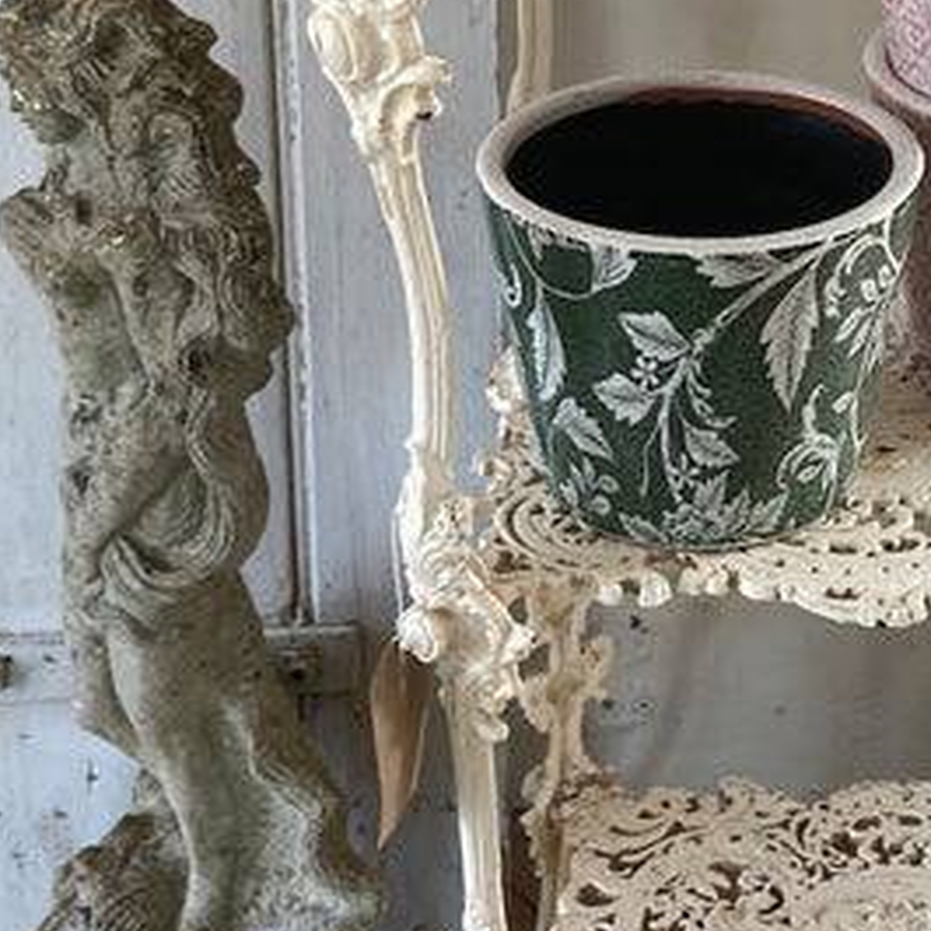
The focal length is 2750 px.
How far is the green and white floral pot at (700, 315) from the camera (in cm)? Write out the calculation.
Endpoints: (700, 78), (700, 554)
Physical span ≈ 18.3 cm
Apparent span = 554 - 78 = 476 px
Depth = focal length × physical span / apparent span = 2750 × 18.3 / 476 = 105.7 cm
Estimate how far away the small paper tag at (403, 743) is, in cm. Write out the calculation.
Endpoints: (389, 640), (389, 843)
Physical span ≈ 9.3 cm
Apparent span = 843 - 640 = 203 px
Depth = focal length × physical span / apparent span = 2750 × 9.3 / 203 = 126.0 cm
